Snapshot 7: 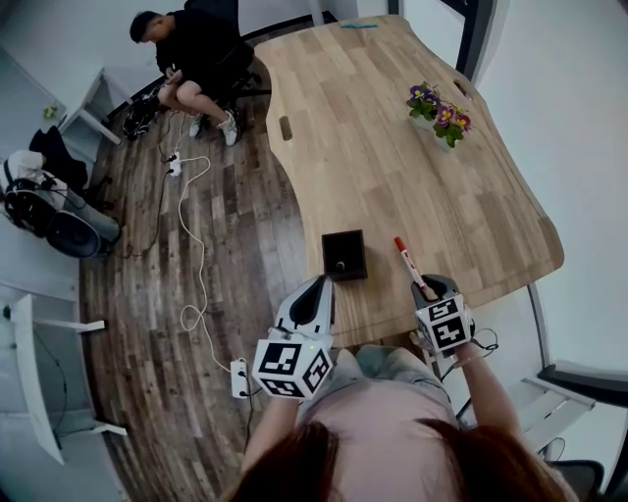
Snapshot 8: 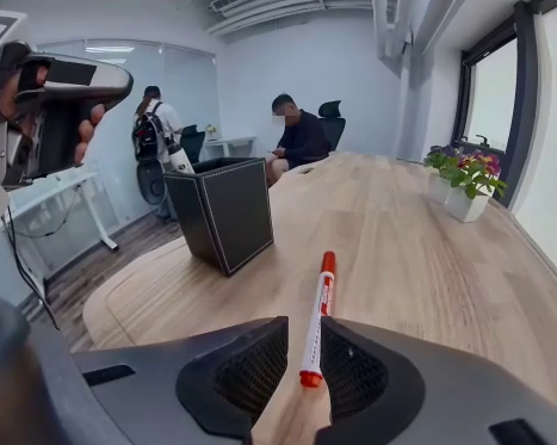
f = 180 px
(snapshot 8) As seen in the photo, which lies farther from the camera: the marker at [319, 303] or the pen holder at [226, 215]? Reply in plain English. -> The pen holder, it's more distant.
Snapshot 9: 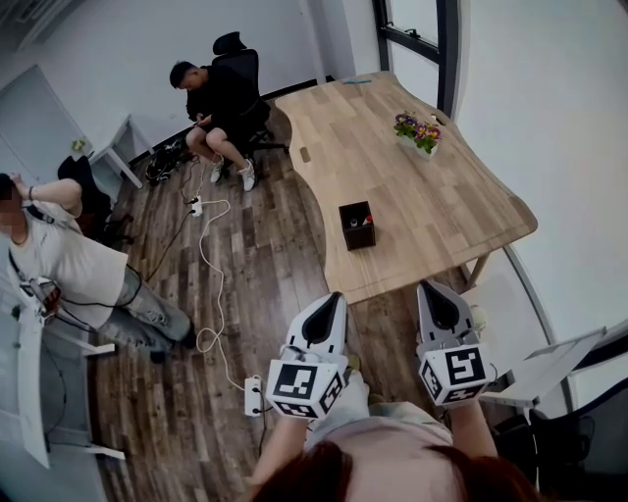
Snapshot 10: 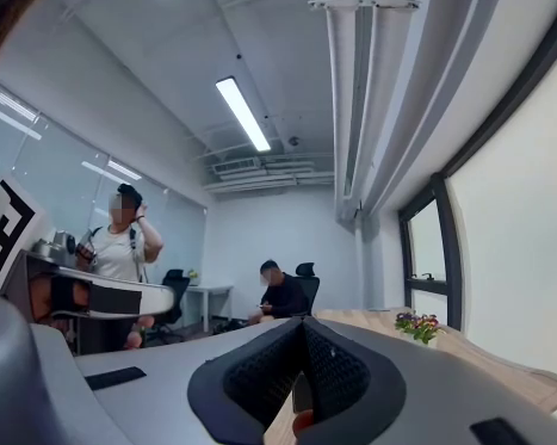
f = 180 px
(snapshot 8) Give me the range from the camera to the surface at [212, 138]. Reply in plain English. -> It's 120.2 in away.
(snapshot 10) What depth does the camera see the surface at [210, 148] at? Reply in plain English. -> It's about 134.2 in away.
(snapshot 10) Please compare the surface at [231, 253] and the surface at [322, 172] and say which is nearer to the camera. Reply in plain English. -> The surface at [322, 172] is closest.
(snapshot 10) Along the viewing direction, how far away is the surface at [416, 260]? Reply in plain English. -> The camera is 62.0 in from the surface at [416, 260].
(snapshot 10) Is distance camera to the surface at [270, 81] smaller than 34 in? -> No.
